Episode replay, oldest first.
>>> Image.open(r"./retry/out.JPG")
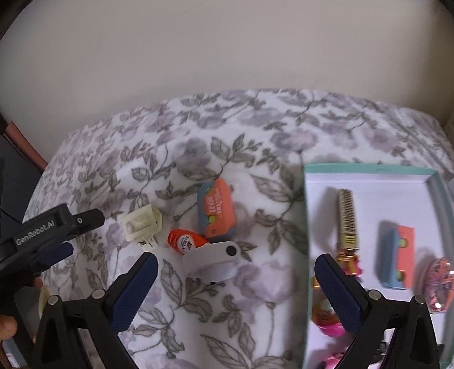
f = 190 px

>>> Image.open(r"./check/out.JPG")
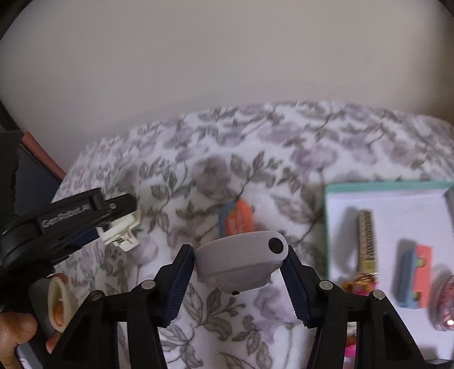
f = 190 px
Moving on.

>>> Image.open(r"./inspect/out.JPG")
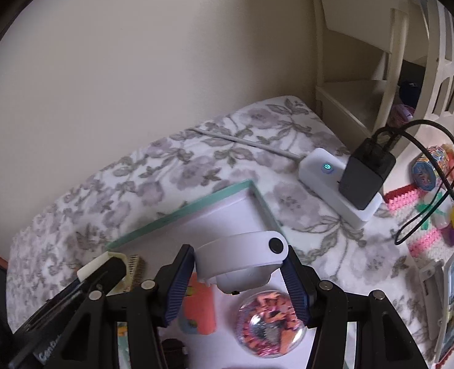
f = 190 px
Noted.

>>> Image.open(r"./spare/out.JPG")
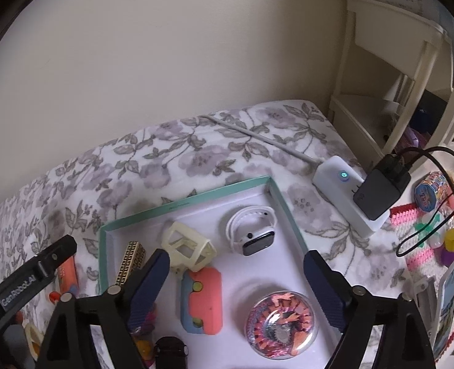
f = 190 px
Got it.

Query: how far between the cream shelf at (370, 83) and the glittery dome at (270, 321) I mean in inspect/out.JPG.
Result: 24.0 inches
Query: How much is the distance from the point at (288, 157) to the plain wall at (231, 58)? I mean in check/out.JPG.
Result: 9.2 inches
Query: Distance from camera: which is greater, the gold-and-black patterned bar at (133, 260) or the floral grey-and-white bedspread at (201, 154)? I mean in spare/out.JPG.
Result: the floral grey-and-white bedspread
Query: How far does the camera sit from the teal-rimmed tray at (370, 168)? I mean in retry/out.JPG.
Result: 7.1 inches
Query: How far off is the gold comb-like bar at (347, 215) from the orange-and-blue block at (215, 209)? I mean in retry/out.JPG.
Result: 5.3 inches
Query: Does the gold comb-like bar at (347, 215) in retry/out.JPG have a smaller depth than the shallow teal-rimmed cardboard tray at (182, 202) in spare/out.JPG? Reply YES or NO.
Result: YES
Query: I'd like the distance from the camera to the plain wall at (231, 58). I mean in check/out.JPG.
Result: 12.5 inches
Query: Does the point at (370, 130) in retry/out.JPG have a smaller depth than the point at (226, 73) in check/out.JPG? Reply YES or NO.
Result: YES
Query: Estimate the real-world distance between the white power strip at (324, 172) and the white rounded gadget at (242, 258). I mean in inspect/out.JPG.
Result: 6.8 inches
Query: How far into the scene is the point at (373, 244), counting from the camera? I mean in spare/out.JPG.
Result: 7.1 inches
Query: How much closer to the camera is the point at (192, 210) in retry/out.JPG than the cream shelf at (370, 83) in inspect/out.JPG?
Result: 5.4 inches
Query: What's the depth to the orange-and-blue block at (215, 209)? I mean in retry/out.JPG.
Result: 8.0 inches
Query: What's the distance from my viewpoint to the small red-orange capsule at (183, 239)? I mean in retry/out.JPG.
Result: 7.4 inches
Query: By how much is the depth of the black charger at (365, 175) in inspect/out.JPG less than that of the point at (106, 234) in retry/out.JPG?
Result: 4.2 inches
